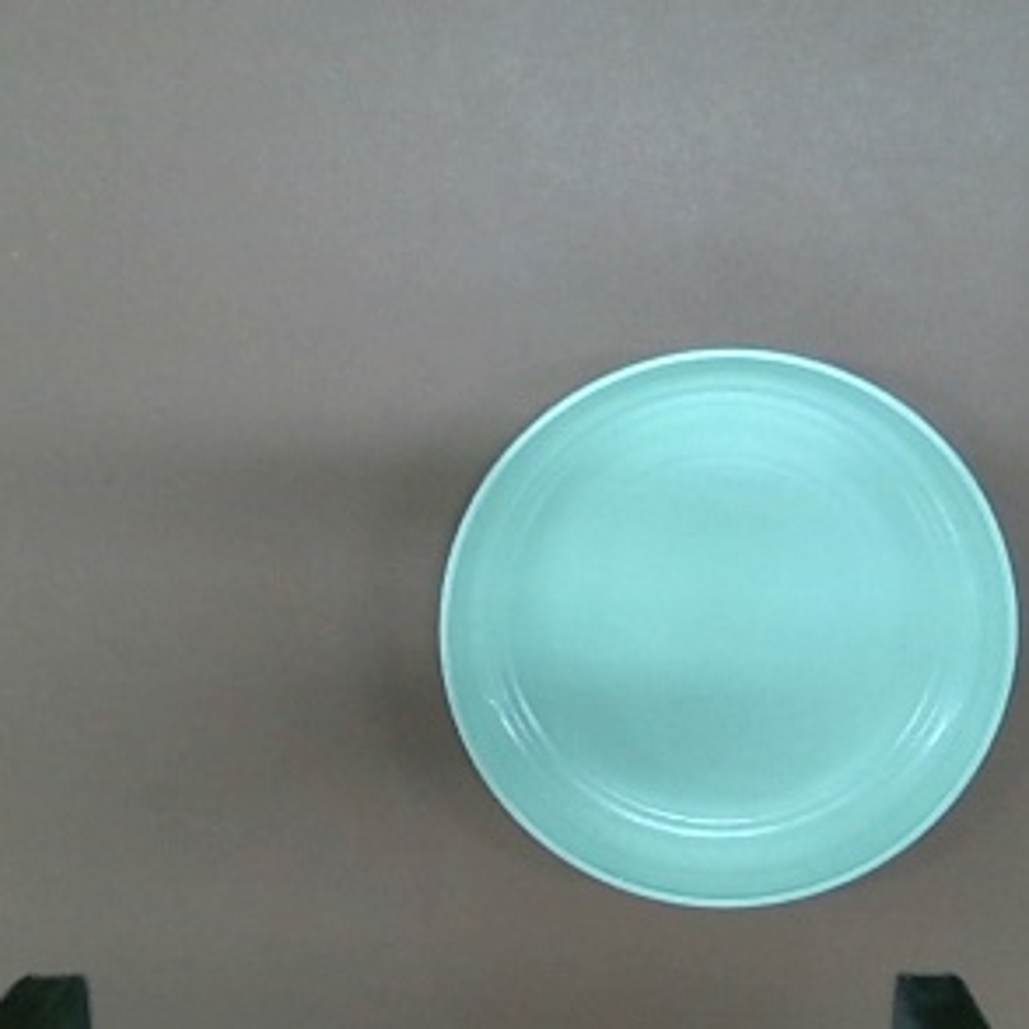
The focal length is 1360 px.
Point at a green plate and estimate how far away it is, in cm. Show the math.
Location: (729, 600)
Opposite edges: (442, 628), (1016, 628)
Size in pixels = 1016 - 442 = 574 px
Physical size ≈ 19.6 cm
Depth = focal length * physical size / size in pixels = 1360 * 19.6 / 574 = 46.4 cm
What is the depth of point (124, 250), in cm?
47.2
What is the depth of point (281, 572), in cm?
48.8
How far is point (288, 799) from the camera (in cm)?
50.1
